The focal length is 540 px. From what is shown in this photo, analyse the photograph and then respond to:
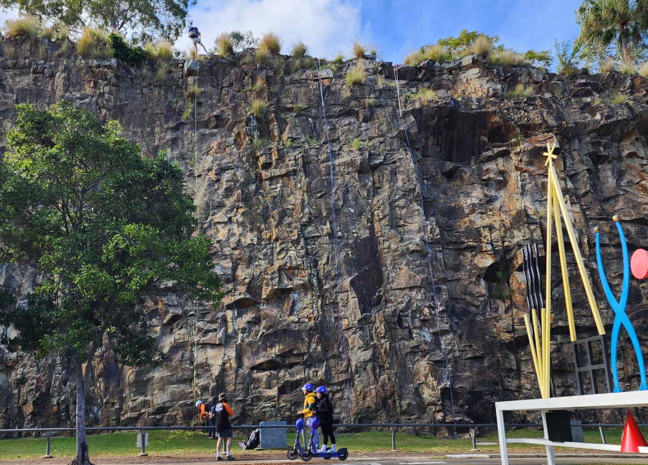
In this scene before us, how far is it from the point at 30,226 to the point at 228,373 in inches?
393

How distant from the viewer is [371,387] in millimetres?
20775

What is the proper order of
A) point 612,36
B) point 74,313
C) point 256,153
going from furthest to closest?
point 612,36, point 256,153, point 74,313

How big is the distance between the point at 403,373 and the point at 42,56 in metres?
23.1

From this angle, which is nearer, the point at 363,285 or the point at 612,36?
the point at 363,285

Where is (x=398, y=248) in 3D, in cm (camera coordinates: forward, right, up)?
(2367, 326, -71)

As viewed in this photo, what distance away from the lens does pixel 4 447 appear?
16574 mm

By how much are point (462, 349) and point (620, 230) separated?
1432 cm

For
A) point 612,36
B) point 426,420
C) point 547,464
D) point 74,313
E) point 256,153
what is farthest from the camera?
point 612,36

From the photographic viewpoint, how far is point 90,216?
13872mm

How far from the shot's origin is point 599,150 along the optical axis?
26.9 m

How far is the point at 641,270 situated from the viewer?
6927 mm

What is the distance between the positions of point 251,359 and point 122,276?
31.4ft

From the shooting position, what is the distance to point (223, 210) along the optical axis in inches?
952

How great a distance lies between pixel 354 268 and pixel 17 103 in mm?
17626

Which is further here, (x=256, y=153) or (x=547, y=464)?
(x=256, y=153)

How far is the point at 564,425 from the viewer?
9866mm

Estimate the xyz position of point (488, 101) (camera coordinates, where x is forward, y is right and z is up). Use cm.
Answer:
(2711, 822, 657)

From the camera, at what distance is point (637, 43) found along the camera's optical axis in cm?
3190

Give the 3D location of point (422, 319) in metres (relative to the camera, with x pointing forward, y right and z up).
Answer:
(22.11, 4.04, -3.56)

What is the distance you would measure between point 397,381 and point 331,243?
21.4 feet

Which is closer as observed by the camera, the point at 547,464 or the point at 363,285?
the point at 547,464

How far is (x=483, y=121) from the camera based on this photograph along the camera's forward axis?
26.9 meters
